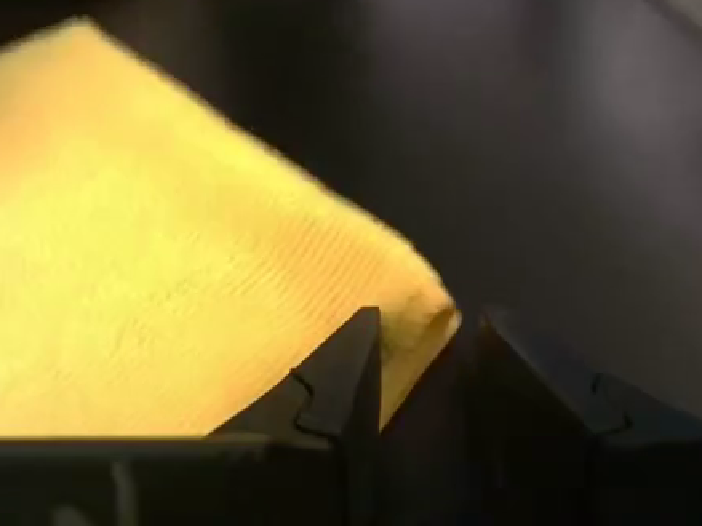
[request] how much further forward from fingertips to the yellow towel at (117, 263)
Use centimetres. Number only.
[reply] 1.4
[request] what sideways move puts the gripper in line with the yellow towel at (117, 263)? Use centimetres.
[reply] left by 7.2
